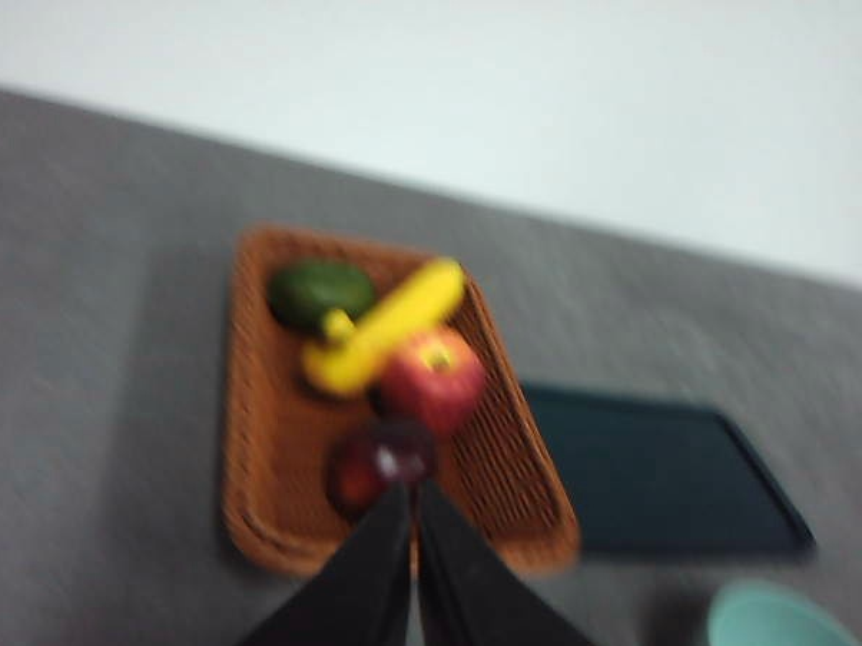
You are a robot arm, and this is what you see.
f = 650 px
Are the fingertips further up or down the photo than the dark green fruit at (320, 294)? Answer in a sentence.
The fingertips are further down in the photo.
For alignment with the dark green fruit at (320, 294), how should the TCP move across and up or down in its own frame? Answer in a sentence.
The sideways and vertical offset from the gripper's axis to the dark green fruit at (320, 294) is 2.7 inches to the left and 2.4 inches down.
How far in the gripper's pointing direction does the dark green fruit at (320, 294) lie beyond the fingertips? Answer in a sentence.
Counting only the direction the gripper points, the dark green fruit at (320, 294) is ahead of the jaw tips by 13.8 inches.
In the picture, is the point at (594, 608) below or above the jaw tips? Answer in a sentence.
In the picture, the point at (594, 608) is below the jaw tips.
